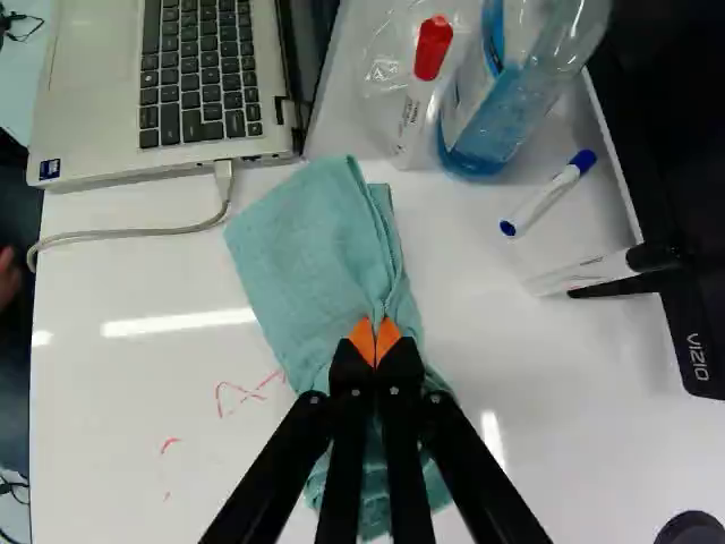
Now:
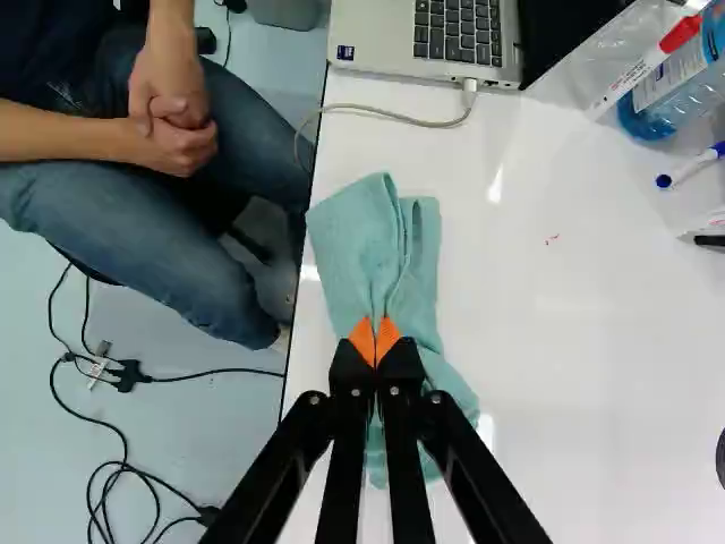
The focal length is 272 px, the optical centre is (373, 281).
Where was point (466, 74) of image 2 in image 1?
[215, 155]
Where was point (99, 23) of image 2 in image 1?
out of view
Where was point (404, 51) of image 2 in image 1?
[128, 145]
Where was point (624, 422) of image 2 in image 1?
out of view
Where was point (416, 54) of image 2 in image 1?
[143, 146]
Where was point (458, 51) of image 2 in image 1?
[200, 127]
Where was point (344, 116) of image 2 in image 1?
[64, 247]
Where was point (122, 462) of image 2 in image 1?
out of view
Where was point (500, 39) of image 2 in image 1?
[257, 97]
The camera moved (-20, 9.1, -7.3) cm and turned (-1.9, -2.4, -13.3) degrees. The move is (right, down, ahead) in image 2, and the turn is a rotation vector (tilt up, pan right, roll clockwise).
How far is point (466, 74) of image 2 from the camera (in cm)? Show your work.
Match in image 1: (215, 155)
Lens distortion: small
With the camera's turn undone = (215, 155) rotated by (1.9, 2.4, 13.3) degrees = (261, 115)
Disparity in x = 261 − 466 = -205 px
Pixels from centre = 261 − 373 = -112 px
Depth = (focal length × move right − pixels from centre × move ahead) / disparity = (272 × (-20) − (-112) × (-7.3)) / (-205) = (-5440 − 817.6) / (-205) = -6257.6 / (-205) = 30.5 cm
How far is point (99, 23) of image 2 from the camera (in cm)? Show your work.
Match in image 1: out of view, so can't triangulate
Depth by eye ≈ 38.2 cm
